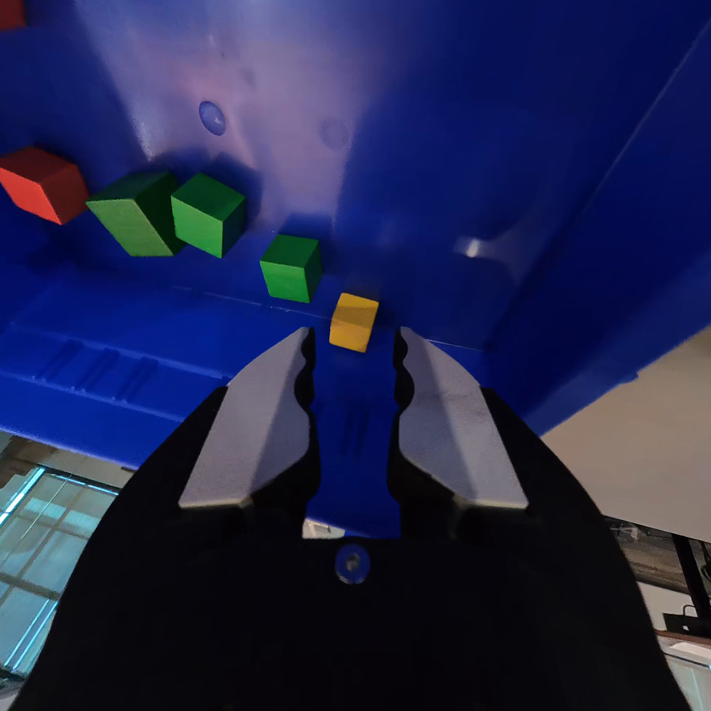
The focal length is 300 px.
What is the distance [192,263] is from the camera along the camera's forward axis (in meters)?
0.17

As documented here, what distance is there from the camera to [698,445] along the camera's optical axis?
0.19 meters

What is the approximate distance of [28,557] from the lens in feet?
12.74

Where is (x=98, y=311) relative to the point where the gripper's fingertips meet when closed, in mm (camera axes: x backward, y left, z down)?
(-31, 149, -15)

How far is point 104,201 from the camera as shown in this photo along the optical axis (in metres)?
0.11

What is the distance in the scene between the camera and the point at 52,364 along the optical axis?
0.16 m

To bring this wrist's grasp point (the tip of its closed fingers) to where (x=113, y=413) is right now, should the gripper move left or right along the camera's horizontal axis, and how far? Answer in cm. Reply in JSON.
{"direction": "left", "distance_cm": 11.7}

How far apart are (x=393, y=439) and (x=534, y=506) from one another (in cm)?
3.2

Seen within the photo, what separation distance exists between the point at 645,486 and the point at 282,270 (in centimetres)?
32.8

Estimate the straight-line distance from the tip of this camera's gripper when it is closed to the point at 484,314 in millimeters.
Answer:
63

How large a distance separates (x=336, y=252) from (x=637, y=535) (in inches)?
155.30

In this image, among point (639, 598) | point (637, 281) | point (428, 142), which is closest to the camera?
point (639, 598)

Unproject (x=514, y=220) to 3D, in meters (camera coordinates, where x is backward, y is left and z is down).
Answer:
(-0.108, -0.057, -0.049)

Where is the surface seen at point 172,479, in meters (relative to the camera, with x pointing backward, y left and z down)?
(-0.066, 0.040, 0.027)

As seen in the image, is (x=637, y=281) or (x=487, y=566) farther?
(x=637, y=281)

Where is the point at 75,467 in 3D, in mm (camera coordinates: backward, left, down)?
(-4444, 4167, 1669)

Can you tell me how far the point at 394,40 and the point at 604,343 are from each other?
10.0cm

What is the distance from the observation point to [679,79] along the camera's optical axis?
71 mm

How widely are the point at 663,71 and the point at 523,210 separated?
0.131 feet

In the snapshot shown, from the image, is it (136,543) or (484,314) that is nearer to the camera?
(136,543)

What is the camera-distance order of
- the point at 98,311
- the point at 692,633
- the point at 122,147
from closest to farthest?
the point at 122,147 → the point at 98,311 → the point at 692,633

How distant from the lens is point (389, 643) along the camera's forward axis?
4.1cm

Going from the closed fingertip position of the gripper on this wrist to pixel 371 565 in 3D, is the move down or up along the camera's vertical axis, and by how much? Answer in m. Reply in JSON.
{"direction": "down", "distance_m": 0.045}

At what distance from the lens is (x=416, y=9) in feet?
0.25

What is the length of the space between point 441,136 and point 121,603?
0.13 m

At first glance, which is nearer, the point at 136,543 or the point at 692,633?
the point at 136,543

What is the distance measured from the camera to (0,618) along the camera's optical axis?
351.0cm
